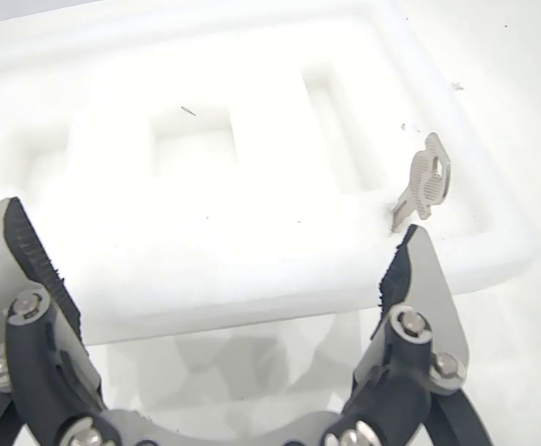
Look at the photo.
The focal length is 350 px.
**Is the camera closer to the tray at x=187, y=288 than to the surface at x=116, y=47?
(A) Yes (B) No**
(A)

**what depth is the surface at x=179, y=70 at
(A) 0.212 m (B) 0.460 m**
(A)

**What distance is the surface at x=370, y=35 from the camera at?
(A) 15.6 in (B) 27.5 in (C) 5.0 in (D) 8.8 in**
(D)

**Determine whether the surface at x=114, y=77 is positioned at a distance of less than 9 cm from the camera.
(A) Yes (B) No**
(B)

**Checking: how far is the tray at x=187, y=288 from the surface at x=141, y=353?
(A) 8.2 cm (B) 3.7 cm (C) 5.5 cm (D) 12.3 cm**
(C)

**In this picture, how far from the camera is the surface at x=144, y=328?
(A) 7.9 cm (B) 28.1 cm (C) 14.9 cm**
(C)

